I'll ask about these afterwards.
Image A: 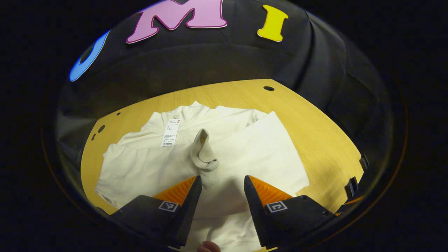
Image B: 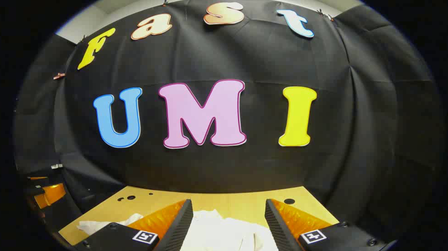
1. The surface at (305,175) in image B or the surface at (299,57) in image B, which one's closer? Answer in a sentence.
Between the surface at (299,57) in image B and the surface at (305,175) in image B, the one that comes first in depth is the surface at (299,57) in image B.
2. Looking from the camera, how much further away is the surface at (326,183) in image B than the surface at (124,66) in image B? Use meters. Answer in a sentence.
The range offset of the surface at (326,183) in image B beyond the surface at (124,66) in image B is 0.128 m.
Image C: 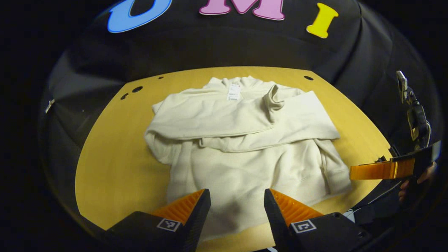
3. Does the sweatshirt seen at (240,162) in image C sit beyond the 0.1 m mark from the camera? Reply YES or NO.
YES
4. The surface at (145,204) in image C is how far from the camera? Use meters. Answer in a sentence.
From the lens, the surface at (145,204) in image C is about 0.178 m away.
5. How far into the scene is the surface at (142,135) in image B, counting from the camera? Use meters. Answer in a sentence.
In camera coordinates, the surface at (142,135) in image B has a depth of 0.621 m.
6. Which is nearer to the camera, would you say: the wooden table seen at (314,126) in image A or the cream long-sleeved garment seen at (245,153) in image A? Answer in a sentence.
The nearer to the camera, of the wooden table seen at (314,126) in image A and the cream long-sleeved garment seen at (245,153) in image A, is the cream long-sleeved garment.
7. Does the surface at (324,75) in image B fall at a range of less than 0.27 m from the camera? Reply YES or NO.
NO
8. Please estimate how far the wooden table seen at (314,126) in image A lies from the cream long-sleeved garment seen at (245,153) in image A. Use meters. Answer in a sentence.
The estimated distance from the cream long-sleeved garment seen at (245,153) in image A to the wooden table seen at (314,126) in image A is 0.285 m.
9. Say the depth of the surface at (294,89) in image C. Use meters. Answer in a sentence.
The surface at (294,89) in image C appears at a camera distance of 0.464 m.
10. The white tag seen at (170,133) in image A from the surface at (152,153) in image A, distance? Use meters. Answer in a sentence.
The distance separating the white tag seen at (170,133) in image A and the surface at (152,153) in image A is roughly 0.079 m.
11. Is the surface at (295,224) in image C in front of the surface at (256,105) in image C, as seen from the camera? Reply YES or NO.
YES
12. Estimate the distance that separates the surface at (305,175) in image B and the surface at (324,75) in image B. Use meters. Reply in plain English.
Straight-line distance, the surface at (305,175) in image B to the surface at (324,75) in image B: 0.634 m.
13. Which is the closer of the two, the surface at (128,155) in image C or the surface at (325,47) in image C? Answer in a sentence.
Depth-wise, of the surface at (128,155) in image C and the surface at (325,47) in image C, the nearer is the surface at (128,155) in image C.
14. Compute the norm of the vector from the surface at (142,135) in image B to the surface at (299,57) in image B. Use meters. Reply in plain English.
Straight-line distance, the surface at (142,135) in image B to the surface at (299,57) in image B: 0.878 m.
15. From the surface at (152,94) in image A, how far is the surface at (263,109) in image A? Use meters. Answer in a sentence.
Going straight from the surface at (152,94) in image A to the surface at (263,109) in image A covers 0.489 m.
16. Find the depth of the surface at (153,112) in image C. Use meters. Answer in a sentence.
The range from the camera to the surface at (153,112) in image C is 0.387 m.
